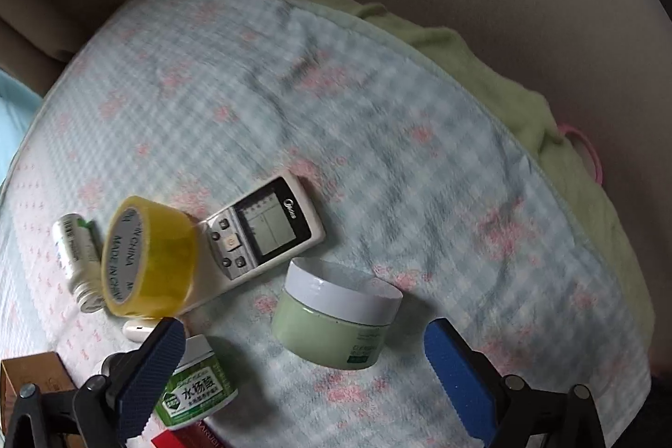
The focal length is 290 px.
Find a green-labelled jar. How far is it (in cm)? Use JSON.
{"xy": [334, 313], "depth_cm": 13.3}
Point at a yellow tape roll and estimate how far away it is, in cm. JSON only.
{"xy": [149, 259], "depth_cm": 16.8}
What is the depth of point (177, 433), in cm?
18.5
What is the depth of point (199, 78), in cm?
24.4
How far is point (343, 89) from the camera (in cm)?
20.5
